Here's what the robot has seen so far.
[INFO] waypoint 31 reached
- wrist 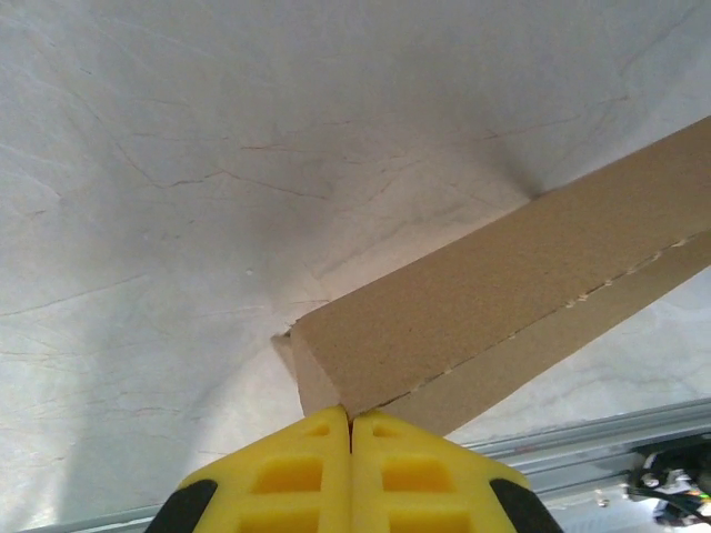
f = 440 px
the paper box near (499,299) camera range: 12.3 cm.
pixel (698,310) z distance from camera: 38.4 cm.
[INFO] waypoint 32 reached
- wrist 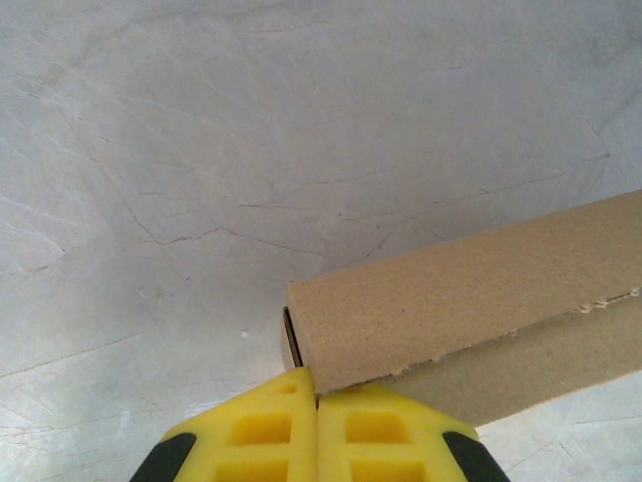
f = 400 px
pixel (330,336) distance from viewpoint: 9.1 cm.
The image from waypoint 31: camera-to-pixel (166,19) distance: 20.4 cm.
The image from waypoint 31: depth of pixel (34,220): 22.1 cm.
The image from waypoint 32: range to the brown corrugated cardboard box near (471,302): 9.7 cm.
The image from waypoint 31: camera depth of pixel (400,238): 28.0 cm.
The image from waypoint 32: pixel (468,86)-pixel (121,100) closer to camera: Pixel (121,100).
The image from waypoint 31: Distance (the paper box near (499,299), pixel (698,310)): 37.5 cm.
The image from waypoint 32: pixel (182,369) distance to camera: 21.9 cm.
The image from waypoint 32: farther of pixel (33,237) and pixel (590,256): Pixel (33,237).
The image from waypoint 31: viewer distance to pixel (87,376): 26.0 cm.
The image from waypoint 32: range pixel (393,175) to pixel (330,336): 16.6 cm.
